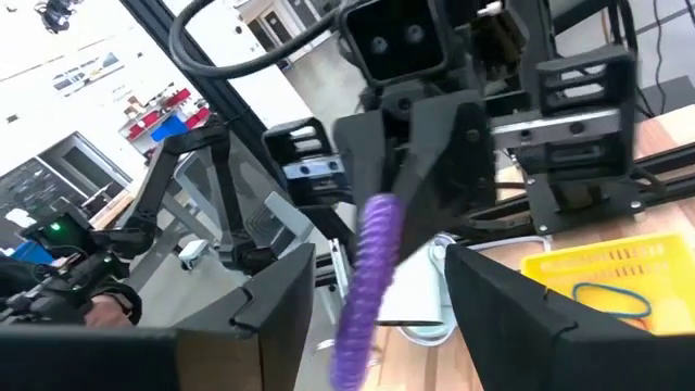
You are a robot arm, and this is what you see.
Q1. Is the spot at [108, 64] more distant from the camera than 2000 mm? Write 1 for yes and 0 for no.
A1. 1

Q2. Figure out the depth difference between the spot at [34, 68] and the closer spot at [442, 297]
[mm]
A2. 3705 mm

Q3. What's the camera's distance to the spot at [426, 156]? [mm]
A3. 147 mm

